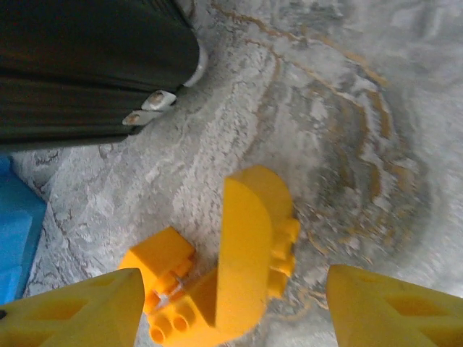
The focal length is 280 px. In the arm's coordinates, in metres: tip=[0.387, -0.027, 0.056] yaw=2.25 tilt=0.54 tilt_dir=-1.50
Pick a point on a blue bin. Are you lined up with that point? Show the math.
Blue bin: at (23, 209)
Going straight down, the gripper lands at: (246, 268)
Error right in the picture ≈ -0.150 m
Error up in the picture ≈ 0.005 m
Picture right, in the arm's axes = (cos(yaw), sin(yaw)) = (cos(2.25), sin(2.25)) = (-0.628, 0.778)
Picture up, in the arm's axes = (-sin(yaw), cos(yaw)) = (-0.778, -0.628)
Move = error right × picture right + error up × picture up = -0.150 × (-0.628, 0.778) + 0.005 × (-0.778, -0.628) = (0.090, -0.120) m
Target = tip + move = (0.387, -0.027) + (0.090, -0.120) = (0.477, -0.147) m
Distance to move = √(0.090² + (-0.120)²) = 0.150 m
Lined up (within 0.02 m)? 0.150 ≥ 0.02, so no
